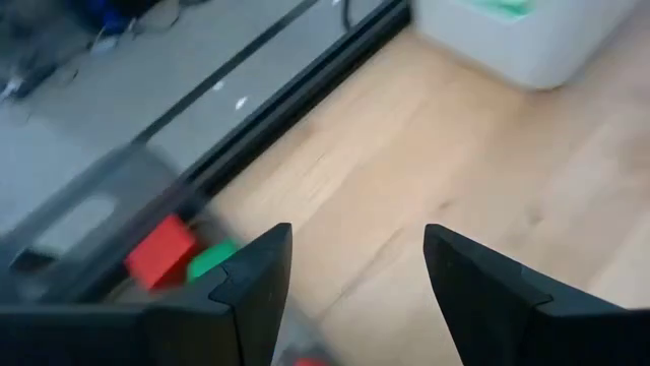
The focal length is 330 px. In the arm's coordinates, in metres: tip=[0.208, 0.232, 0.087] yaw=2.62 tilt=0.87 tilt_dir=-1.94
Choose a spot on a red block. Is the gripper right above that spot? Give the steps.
Red block: at (160, 250)
Going straight down, the gripper lands at: (374, 297)
Offset right in the image ≈ -0.128 m
Offset up in the image ≈ 0.028 m
Image right, in the arm's axes = (cos(yaw), sin(yaw)) = (cos(2.62), sin(2.62)) = (-0.867, 0.498)
Image up, in the arm's axes = (-sin(yaw), cos(yaw)) = (-0.498, -0.867)
Move = offset right × image right + offset up × image up = -0.128 × (-0.867, 0.498) + 0.028 × (-0.498, -0.867) = (0.097, -0.088) m
Goal = tip + move = (0.208, 0.232) + (0.097, -0.088) = (0.305, 0.144) m
Distance to move = √(0.097² + (-0.088)²) = 0.131 m
Lined up (within 0.02 m)? 0.131 ≥ 0.02, so no
